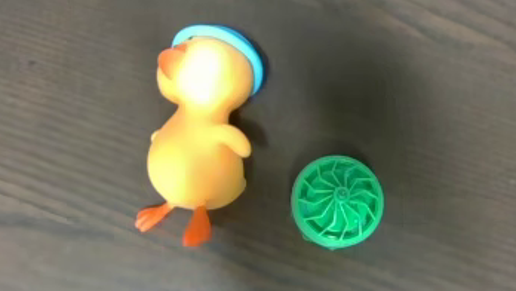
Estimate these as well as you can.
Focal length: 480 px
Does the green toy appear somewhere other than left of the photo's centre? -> Yes
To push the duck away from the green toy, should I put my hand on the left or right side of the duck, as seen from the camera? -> Right
